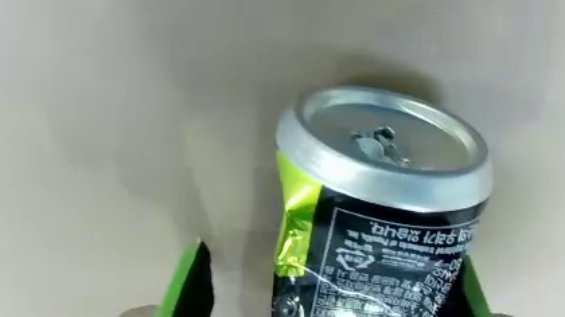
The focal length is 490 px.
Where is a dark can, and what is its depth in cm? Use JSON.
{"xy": [385, 175], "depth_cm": 9.1}
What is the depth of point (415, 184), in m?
0.092
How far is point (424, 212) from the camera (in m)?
0.093
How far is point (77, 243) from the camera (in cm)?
15.4
